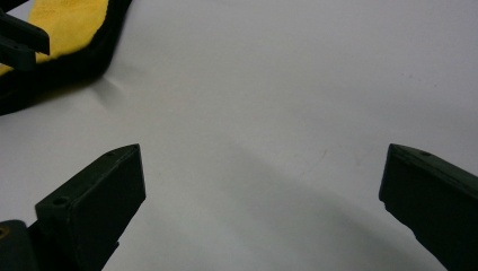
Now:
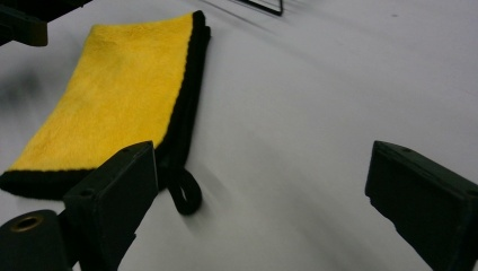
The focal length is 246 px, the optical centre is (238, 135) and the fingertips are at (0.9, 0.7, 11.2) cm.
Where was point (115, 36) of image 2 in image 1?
[54, 6]
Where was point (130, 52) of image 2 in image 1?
[68, 17]
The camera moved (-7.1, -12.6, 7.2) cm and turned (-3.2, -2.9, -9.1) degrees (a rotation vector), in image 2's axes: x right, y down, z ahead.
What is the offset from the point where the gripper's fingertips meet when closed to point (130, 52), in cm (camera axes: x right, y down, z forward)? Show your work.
Same point in image 1: (68, 17)
Lens distortion: small
With the camera's turn undone = (68, 17) rotated by (3.2, 2.9, 9.1) degrees = (102, -21)
Shift in y = -21 - 52 = -73 px
Pixels from centre = -21 - 135 = -156 px
Depth = (focal length * move down - pixels from centre * move ahead) / shift = (246 * (-12.6) - (-156) * 7.2) / (-73) = (-3099.6 - (-1123.2)) / (-73) = -1976.4 / (-73) = 27.1 cm
Right of the camera = (x - centre x) * depth / focal length = (130 - 238) * 27.1 / 246 = -11.9 cm
Down from the camera = (y - centre y) * depth / focal length = (52 - 135) * 27.1 / 246 = -9.1 cm
From the fingertips = (right, down, depth) - fingertips = (-11.9, -9.1, 27.1) - (0.9, 0.7, 11.2) = (-12.8, -9.8, 15.9) cm
Would closing now pinch that exact spot? no
